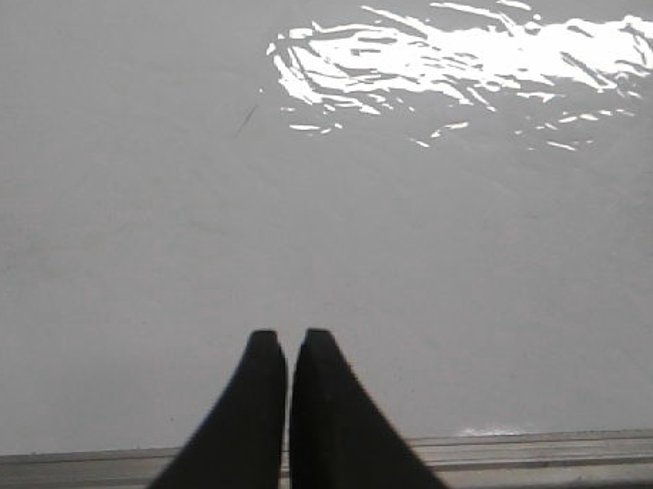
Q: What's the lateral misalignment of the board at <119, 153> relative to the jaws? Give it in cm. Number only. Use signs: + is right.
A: -6.4
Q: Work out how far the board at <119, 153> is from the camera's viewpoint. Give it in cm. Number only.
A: 27.5
